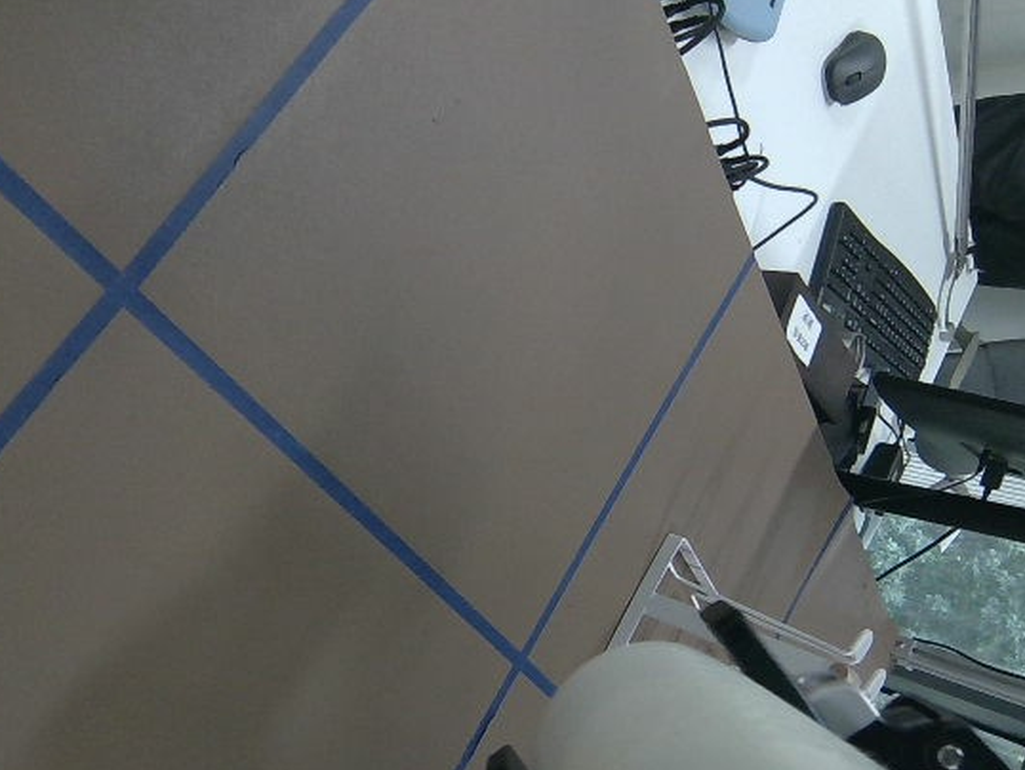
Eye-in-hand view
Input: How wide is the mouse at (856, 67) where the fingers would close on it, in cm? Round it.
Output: Approx. 9 centimetres.
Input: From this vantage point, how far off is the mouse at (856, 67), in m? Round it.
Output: Approx. 1.00 metres.
